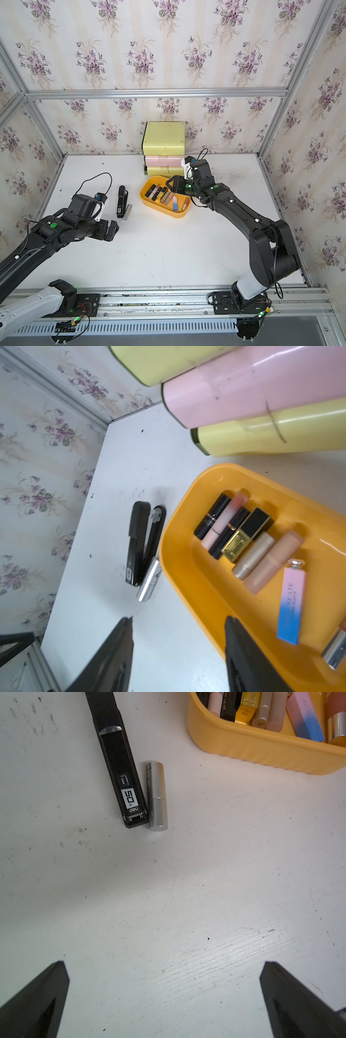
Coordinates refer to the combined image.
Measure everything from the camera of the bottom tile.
Operator: Tell me the distance from the viewpoint to the black stapler near (120, 779). I need it in cm. Just the number.
Robot: 20.6
Operator: Follow the gripper's pointing line: does it get within 4 centimeters of the black stapler near (120, 779)?
Robot: no
